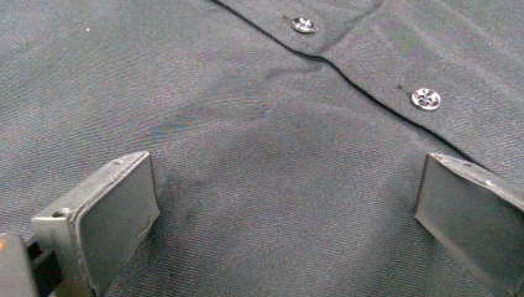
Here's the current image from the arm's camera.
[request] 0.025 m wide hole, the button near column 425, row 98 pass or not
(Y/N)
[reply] Y
